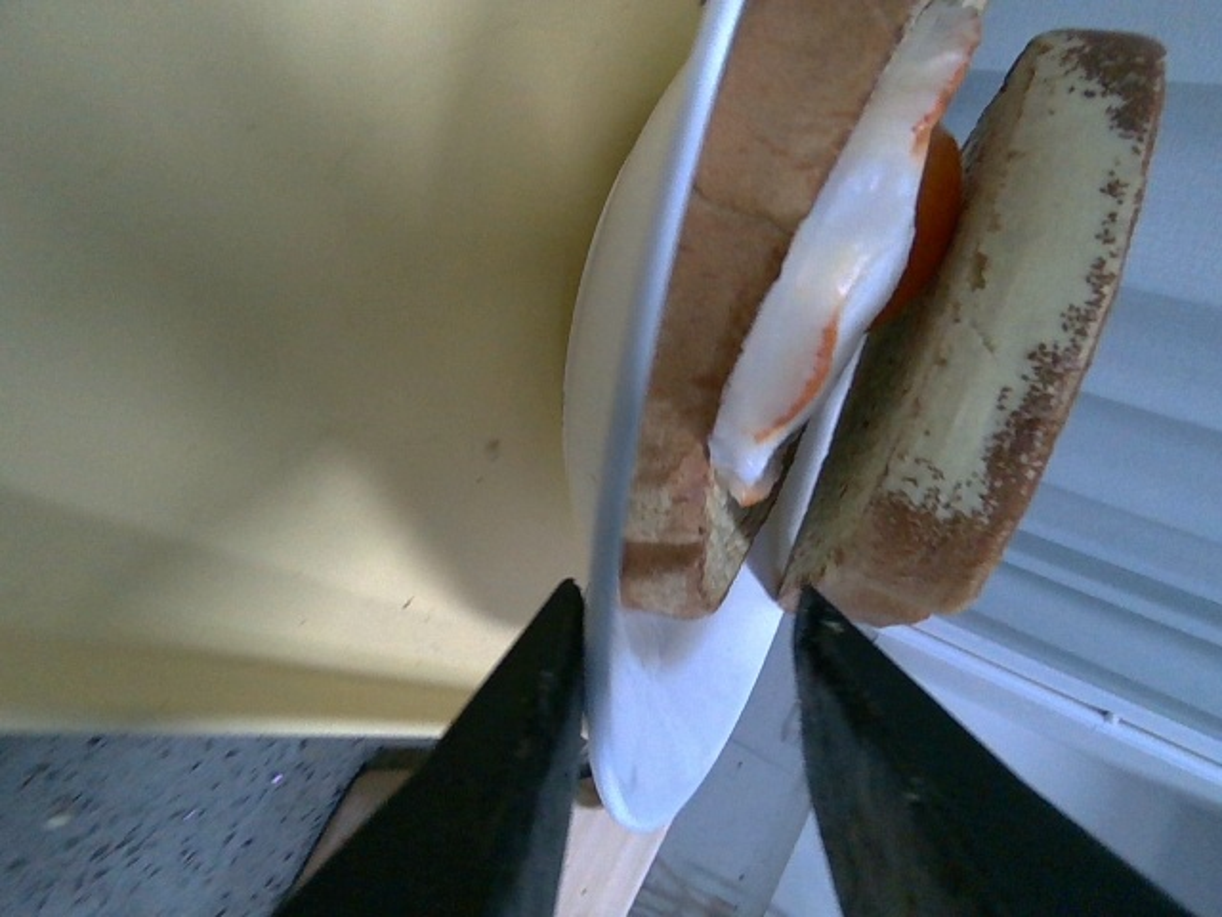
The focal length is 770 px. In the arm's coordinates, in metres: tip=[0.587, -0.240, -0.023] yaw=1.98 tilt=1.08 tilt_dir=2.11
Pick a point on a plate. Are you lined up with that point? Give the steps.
Plate: pixel (669, 682)
Going straight down, the gripper lands at: (661, 600)
Offset right in the image ≈ 0.014 m
Offset up in the image ≈ -0.025 m
Image right, in the arm's axes = (cos(yaw), sin(yaw)) = (cos(1.98), sin(1.98)) = (-0.398, 0.917)
Image up, in the arm's axes = (-sin(yaw), cos(yaw)) = (-0.917, -0.398)
Move = offset right · image right + offset up · image up = 0.014 · (-0.398, 0.917) + (-0.025) · (-0.917, -0.398) = (0.017, 0.023) m
Target = tip + move = (0.587, -0.240) + (0.017, 0.023) = (0.604, -0.217) m
Length of the move = √(0.017² + 0.023²) = 0.029 m
Lined up (within 0.02 m)? 0.029 ≥ 0.02, so no
